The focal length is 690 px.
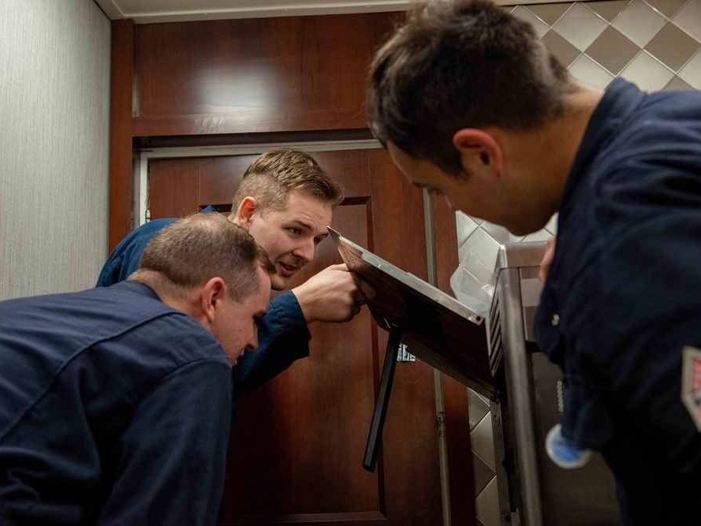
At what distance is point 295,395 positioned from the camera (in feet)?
6.37

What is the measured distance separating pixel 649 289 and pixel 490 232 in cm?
151

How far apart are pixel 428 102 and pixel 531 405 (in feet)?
1.77

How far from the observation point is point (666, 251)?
46 centimetres

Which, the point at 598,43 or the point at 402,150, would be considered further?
the point at 598,43

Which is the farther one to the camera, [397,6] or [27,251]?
[397,6]

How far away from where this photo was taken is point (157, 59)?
2089 mm

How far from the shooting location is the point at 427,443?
6.20 feet

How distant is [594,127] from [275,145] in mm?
1572

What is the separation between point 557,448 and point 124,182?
1.67 meters

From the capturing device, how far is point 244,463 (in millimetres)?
1905

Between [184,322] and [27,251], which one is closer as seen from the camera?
[184,322]

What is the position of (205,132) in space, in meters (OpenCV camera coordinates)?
(-0.43, -0.39, 2.03)

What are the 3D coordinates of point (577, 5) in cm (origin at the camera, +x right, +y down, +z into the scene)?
(68, -78, 209)

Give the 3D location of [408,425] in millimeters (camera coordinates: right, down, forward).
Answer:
(161, 448, 1900)

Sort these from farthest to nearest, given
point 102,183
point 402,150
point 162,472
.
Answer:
point 102,183, point 162,472, point 402,150

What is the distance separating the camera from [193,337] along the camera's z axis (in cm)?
90

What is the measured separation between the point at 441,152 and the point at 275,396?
4.60 ft

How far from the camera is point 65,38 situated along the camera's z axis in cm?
184

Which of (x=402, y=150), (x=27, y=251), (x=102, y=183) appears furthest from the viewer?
(x=102, y=183)

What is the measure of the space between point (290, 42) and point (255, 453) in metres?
1.21

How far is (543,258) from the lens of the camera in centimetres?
101

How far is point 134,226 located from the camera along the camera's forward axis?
2018 mm
